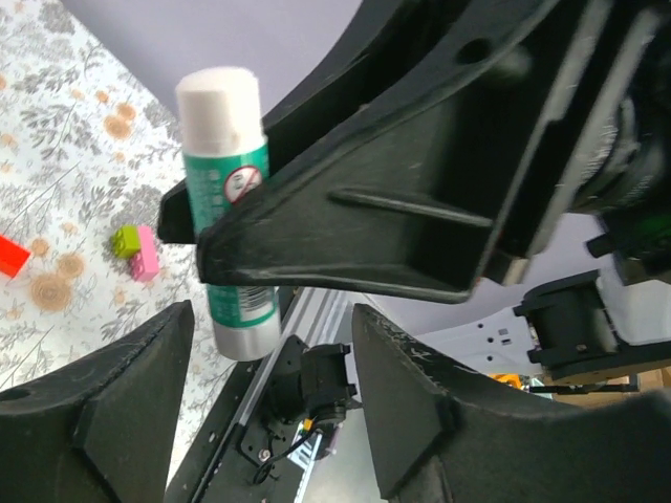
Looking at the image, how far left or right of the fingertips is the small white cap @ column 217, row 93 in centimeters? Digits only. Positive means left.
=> 1.0
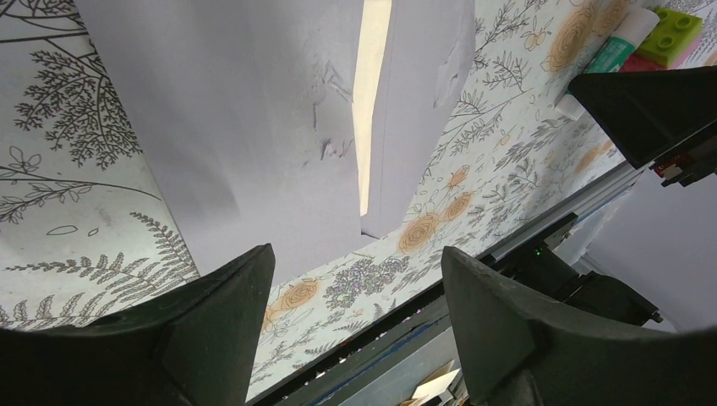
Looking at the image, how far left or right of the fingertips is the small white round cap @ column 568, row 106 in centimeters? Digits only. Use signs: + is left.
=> -17.4
